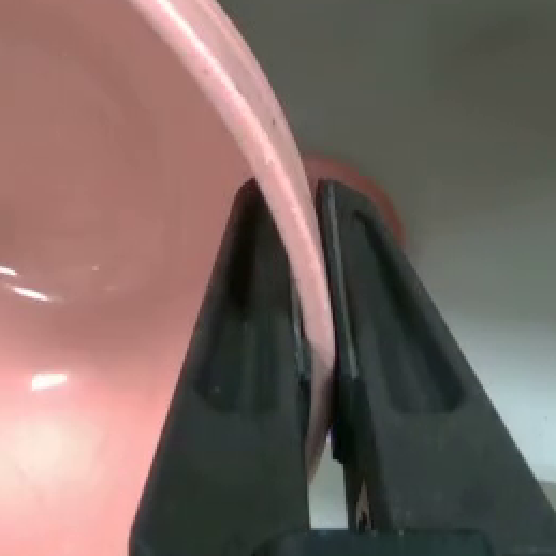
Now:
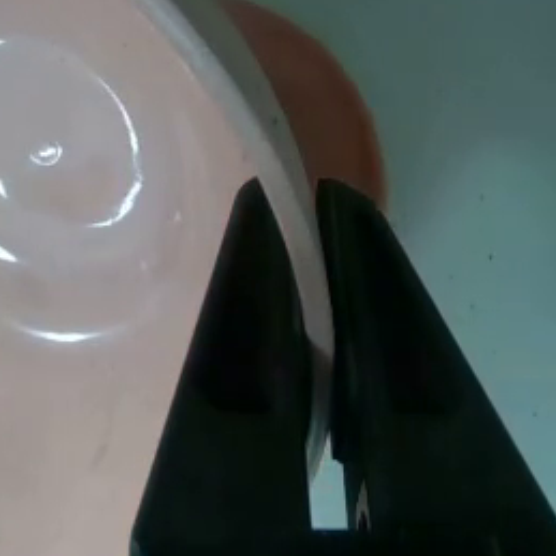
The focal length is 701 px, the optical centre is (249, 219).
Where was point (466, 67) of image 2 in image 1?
[450, 213]
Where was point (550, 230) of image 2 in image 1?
[483, 289]
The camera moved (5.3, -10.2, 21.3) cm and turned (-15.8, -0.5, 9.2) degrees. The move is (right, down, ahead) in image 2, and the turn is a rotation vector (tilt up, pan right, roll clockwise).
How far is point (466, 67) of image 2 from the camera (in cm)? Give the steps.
Same point in image 1: (450, 213)
Lens distortion: small
With the camera's turn undone = (450, 213) rotated by (15.8, 0.5, -9.2) degrees = (447, -20)
Disparity in y = -20 − 67 = -87 px
Pixels from centre = -20 − 219 = -239 px
Depth = (focal length × move down − pixels from centre × move ahead) ÷ disparity = (701 × (-10.2) − (-239) × 21.3) ÷ (-87) = (-7150.2 − (-5090.7)) ÷ (-87) = -2059.5 ÷ (-87) = 23.7 cm
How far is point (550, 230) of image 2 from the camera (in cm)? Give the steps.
Same point in image 1: (483, 289)
Lens distortion: small
With the camera's turn undone = (483, 289) rotated by (15.8, 0.5, -9.2) degrees = (487, 55)
Disparity in y = 55 − 230 = -175 px
Pixels from centre = 55 − 219 = -164 px
Depth = (focal length × move down − pixels from centre × move ahead) ÷ disparity = (701 × (-10.2) − (-164) × 21.3) ÷ (-175) = (-7150.2 − (-3493.2)) ÷ (-175) = -3657 ÷ (-175) = 20.9 cm
